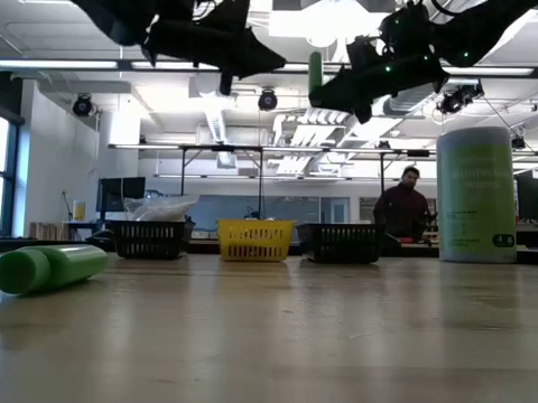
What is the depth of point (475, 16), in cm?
52.6
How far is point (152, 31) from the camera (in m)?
0.548
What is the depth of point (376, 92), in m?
0.619
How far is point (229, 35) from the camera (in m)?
0.514
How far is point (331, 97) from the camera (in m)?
0.631
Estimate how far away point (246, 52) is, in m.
0.547
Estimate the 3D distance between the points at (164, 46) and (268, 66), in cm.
16.6
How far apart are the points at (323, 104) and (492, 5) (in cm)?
27.6
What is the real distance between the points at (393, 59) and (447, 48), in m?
0.083
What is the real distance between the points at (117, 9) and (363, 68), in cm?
36.5
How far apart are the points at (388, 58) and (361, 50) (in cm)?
8.4
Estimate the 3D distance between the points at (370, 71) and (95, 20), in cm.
43.9
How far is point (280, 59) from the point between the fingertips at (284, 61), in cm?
1.1
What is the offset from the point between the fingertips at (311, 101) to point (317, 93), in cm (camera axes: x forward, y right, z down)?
-1.9, 0.8, -0.9
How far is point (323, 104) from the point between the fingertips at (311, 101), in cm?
2.3
